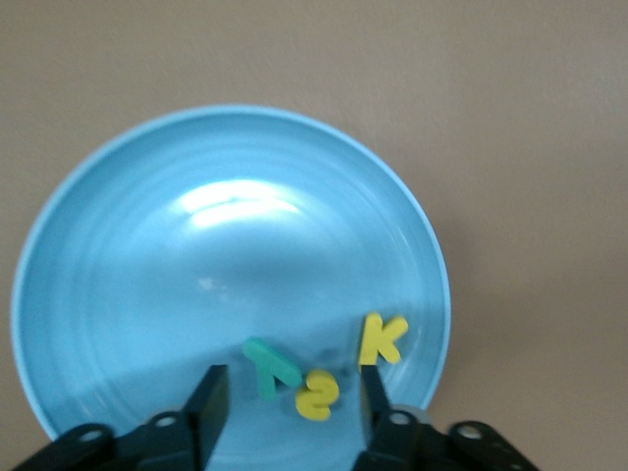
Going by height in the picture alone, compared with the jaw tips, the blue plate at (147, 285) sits higher.
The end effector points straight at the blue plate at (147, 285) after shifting 73 mm to the left and 38 mm up.
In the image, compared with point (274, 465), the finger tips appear higher.
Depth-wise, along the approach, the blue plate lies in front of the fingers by 26 mm.
